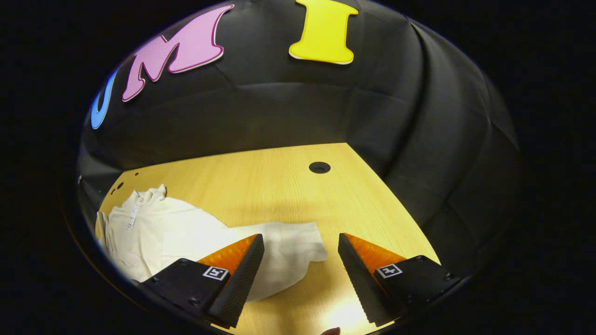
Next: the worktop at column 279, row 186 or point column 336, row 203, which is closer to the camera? point column 336, row 203
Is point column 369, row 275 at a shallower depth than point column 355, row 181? yes
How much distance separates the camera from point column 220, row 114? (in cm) 32.9 cm
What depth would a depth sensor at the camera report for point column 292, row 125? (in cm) 40.1 cm
